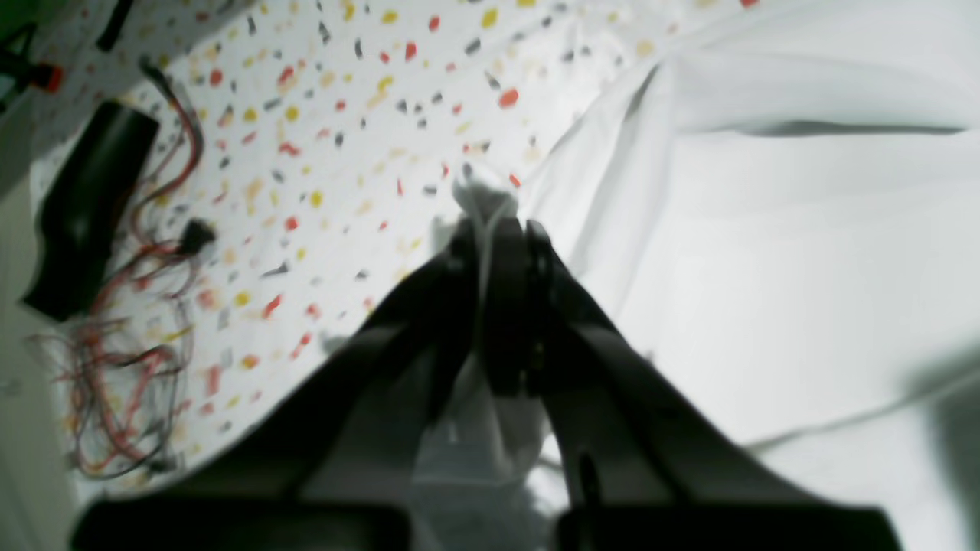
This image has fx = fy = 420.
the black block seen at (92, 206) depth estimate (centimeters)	33.0
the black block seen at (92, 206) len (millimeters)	184
